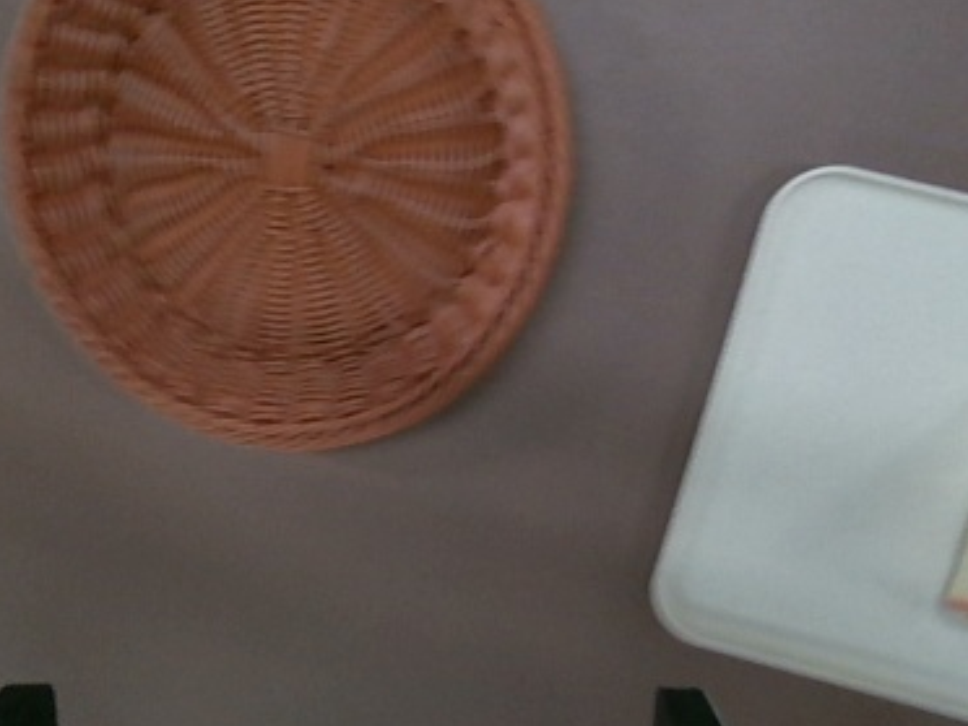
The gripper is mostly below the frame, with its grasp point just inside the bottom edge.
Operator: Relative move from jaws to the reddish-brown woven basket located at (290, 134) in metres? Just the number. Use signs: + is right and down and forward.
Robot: [-0.064, -0.116, 0.393]
